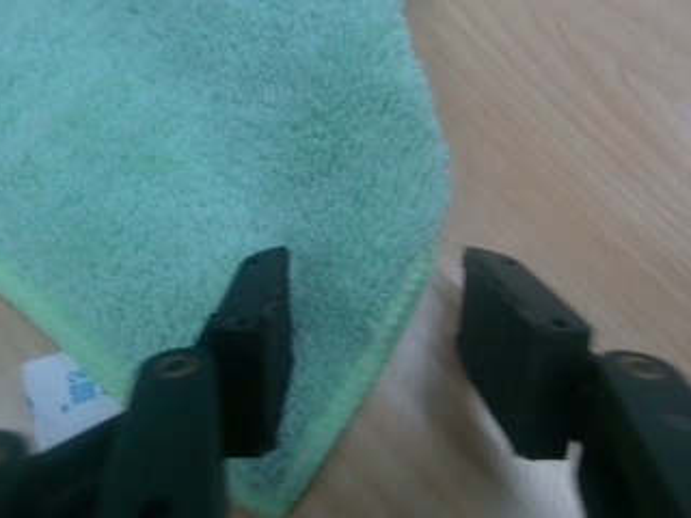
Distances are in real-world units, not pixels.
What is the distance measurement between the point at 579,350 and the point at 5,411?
0.12m

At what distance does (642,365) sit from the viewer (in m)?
0.07

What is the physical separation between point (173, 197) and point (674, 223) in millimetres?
124

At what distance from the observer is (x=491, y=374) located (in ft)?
0.26

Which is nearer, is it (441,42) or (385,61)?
(385,61)

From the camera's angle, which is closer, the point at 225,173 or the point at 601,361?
the point at 601,361

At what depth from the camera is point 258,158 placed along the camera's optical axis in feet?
0.35

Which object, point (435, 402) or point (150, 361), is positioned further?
point (435, 402)

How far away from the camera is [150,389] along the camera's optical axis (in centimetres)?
6.1

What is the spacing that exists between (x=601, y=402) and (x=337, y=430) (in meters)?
0.05

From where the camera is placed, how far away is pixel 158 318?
3.67 inches

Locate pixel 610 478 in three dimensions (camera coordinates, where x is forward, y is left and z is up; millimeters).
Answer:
(62, -35, -29)

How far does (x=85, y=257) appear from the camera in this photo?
97 mm

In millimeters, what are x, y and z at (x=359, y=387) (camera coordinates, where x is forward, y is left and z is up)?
(94, -3, -26)

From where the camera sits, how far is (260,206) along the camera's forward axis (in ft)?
0.33

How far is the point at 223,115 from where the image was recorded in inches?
4.41

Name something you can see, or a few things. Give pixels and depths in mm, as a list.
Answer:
- white label [65, 398]: 104 mm

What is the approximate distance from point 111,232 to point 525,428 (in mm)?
88
